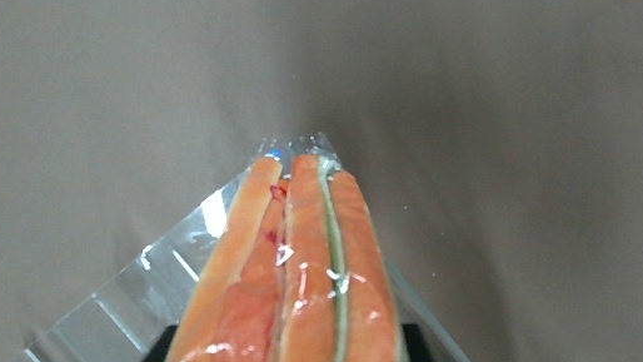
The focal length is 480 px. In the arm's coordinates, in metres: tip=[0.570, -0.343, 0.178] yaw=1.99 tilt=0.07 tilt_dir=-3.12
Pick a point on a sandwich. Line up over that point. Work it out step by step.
Sandwich: at (284, 337)
Spot straight below the gripper: (296, 339)
Error right in the image ~ 0.000 m
Error up in the image ~ 0.019 m
Image right, in the arm's axes = (cos(yaw), sin(yaw)) = (cos(1.99), sin(1.99)) = (-0.407, 0.913)
Image up, in the arm's axes = (-sin(yaw), cos(yaw)) = (-0.913, -0.407)
Move = error right * image right + error up * image up = 0.000 * (-0.407, 0.913) + 0.019 * (-0.913, -0.407) = (-0.017, -0.008) m
Goal = tip + move = (0.570, -0.343) + (-0.017, -0.008) = (0.553, -0.351) m
Length of the move = sqrt((-0.017)**2 + (-0.008)**2) = 0.019 m
Lined up already (within 0.02 m)? 0.019 < 0.02, so yes
